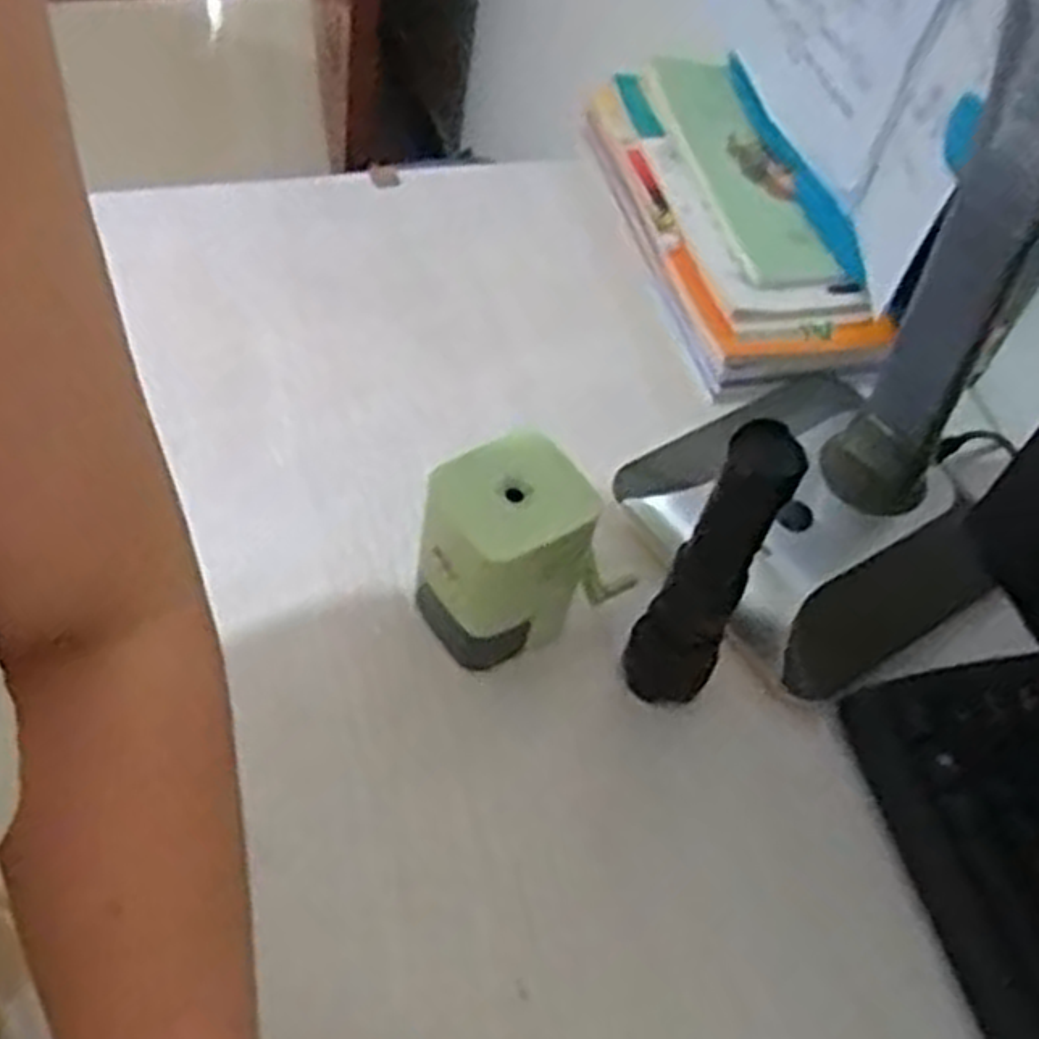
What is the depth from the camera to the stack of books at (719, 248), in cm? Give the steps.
Edge pixels: (654, 64), (809, 375)
Real size across the line of sight ≈ 22.0 cm
Apparent size = √((809 − 654)² + (375 − 64)²) = 347 px
Focal length ≈ 1220 px
Depth = focal length × real size / apparent size = 1220 × 22.0 / 347 = 77.3 cm
